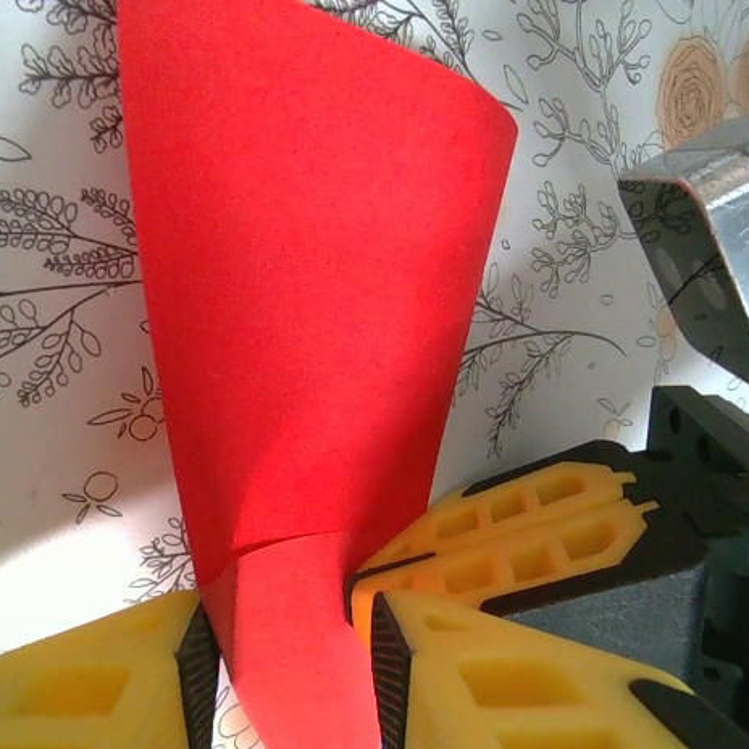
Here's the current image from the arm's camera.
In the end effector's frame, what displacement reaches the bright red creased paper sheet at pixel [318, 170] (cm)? right: 0.5, up: 5.7, forward: 5.7
